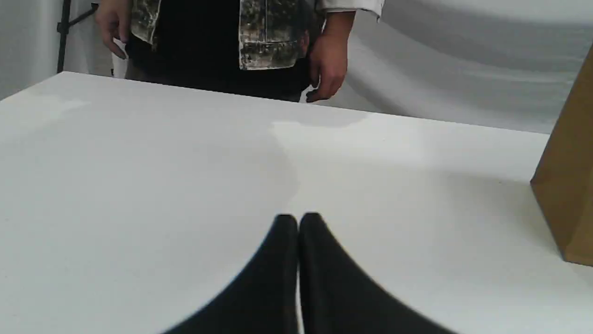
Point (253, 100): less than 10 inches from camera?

No

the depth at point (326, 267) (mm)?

The camera is 87 millimeters from point (326, 267).

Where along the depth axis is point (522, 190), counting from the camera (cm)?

The depth is 50.4 centimeters.

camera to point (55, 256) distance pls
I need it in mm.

It's roughly 363 millimeters from the lens.

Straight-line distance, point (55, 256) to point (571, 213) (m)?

About 0.463 meters.

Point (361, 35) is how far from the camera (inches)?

It's about 44.3 inches away.

